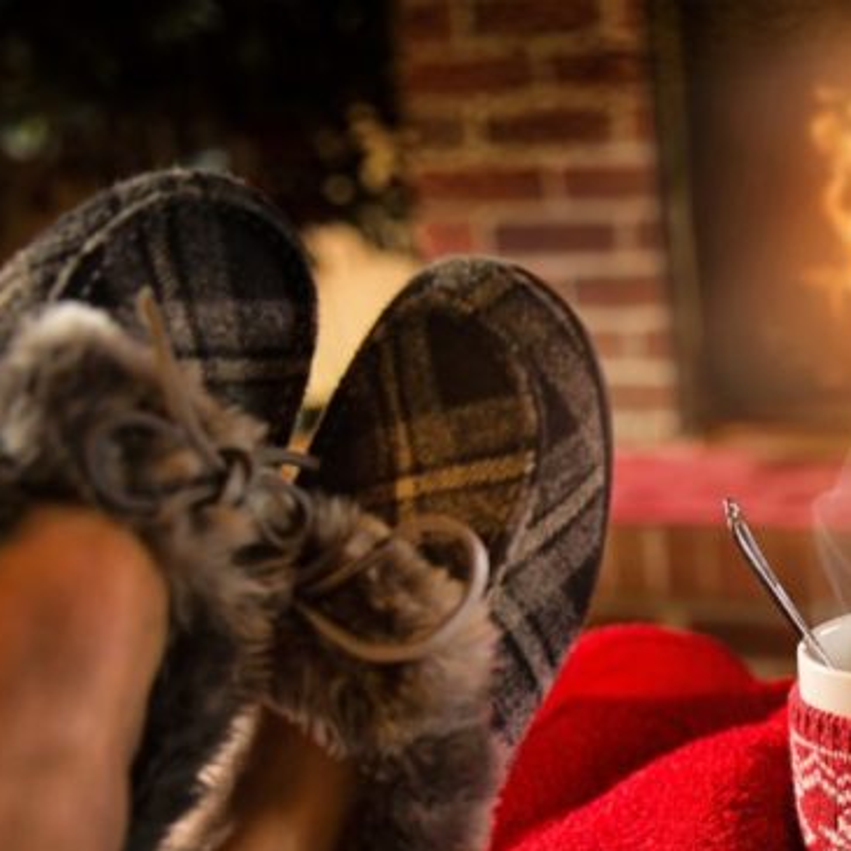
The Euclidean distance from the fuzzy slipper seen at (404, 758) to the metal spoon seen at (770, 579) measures 6 inches.
